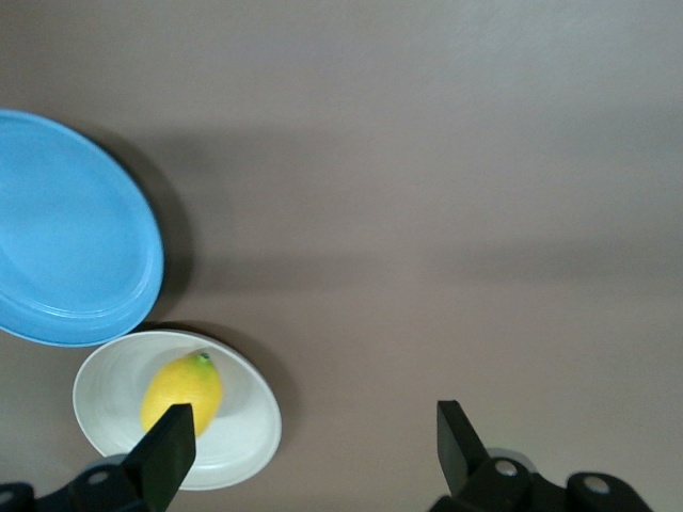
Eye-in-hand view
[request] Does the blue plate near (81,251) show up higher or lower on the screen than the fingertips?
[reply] higher
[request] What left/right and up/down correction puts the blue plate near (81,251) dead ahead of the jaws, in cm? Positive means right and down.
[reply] [-19.4, -4.6]
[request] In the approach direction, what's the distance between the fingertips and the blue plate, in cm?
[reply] 16.7
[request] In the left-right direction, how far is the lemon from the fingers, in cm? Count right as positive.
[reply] -11.5
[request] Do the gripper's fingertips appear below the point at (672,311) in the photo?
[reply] yes
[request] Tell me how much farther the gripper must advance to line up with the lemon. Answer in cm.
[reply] 17.1
